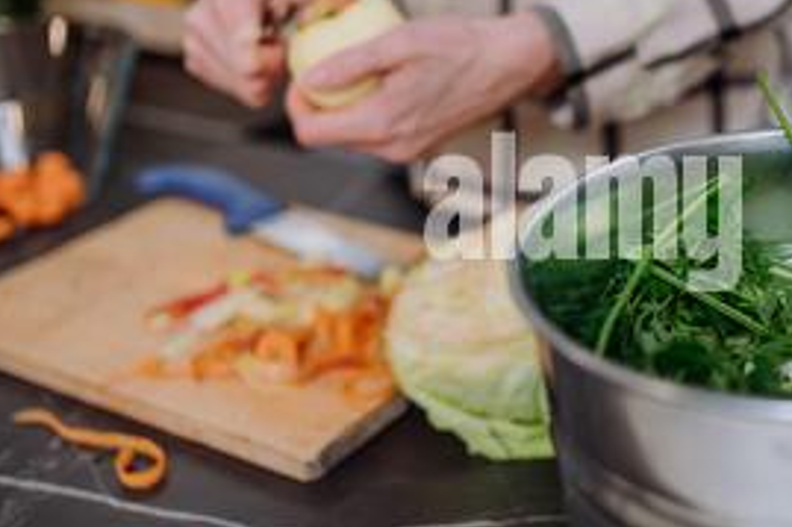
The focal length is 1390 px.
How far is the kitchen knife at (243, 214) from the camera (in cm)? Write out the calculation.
Opposite edges: (144, 168), (385, 269)
True size across the view ~ 23.5 cm
Apparent size = sqrt((385 - 144)**2 + (269 - 168)**2) = 261 px
Depth = focal length * true size / apparent size = 1390 * 23.5 / 261 = 125.2 cm
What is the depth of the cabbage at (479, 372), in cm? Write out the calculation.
Opposite edges: (488, 258), (488, 458)
True size across the view ~ 13.4 cm
Apparent size = 458 - 258 = 200 px
Depth = focal length * true size / apparent size = 1390 * 13.4 / 200 = 93.1 cm
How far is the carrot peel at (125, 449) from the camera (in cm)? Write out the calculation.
Opposite edges: (24, 409), (155, 489)
True size across the view ~ 10.4 cm
Apparent size = sqrt((155 - 24)**2 + (489 - 409)**2) = 153 px
Depth = focal length * true size / apparent size = 1390 * 10.4 / 153 = 94.5 cm
